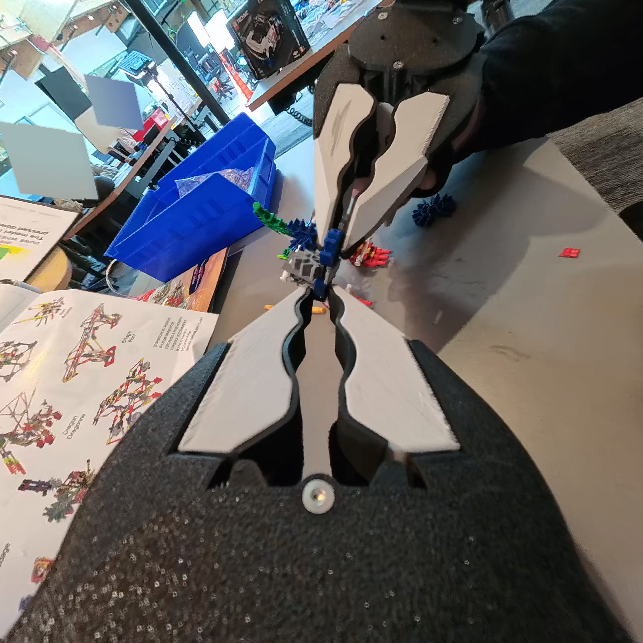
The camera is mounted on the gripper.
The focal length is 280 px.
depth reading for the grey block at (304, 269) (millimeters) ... 134
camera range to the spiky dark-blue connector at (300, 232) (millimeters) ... 227
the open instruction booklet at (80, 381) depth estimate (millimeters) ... 178
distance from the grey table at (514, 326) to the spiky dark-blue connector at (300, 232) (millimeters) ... 167
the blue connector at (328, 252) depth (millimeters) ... 139
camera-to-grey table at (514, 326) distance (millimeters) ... 178
